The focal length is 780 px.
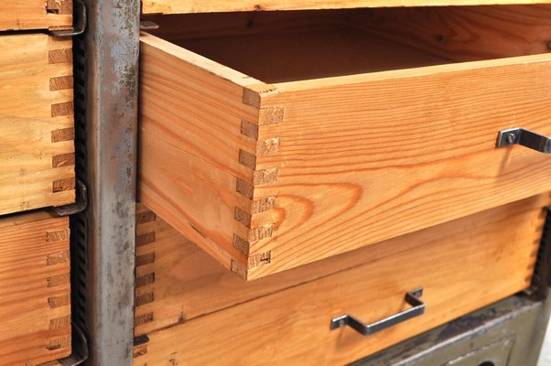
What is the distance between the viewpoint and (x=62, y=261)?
2.51 ft

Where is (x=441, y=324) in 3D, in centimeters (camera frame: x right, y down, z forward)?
(25, 22, 120)

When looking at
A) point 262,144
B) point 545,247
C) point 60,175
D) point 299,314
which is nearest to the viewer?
point 262,144

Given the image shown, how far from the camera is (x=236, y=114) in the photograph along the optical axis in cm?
59

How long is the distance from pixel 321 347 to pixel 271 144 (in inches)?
19.8

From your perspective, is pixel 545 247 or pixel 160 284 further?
pixel 545 247

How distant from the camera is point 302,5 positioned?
74 centimetres

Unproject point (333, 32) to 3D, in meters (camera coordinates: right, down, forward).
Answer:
(0.09, -0.24, 1.24)

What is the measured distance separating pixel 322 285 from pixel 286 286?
0.06 m

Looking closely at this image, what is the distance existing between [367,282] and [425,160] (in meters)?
0.35

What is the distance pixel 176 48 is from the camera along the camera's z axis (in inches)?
26.4

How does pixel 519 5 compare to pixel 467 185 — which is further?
pixel 519 5

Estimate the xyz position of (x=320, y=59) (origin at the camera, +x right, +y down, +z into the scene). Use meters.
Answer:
(0.06, -0.18, 1.12)

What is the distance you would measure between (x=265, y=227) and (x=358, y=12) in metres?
0.74

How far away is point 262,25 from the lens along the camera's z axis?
118 cm

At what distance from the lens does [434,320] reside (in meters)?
1.18

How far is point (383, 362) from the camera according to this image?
3.62ft

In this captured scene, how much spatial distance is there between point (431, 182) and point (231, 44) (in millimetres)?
460

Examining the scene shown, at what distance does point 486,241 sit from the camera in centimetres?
118

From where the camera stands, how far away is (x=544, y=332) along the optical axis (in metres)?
1.36

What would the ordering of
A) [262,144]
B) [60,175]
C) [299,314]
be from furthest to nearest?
1. [299,314]
2. [60,175]
3. [262,144]

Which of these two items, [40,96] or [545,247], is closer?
[40,96]

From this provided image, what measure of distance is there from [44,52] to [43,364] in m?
0.33
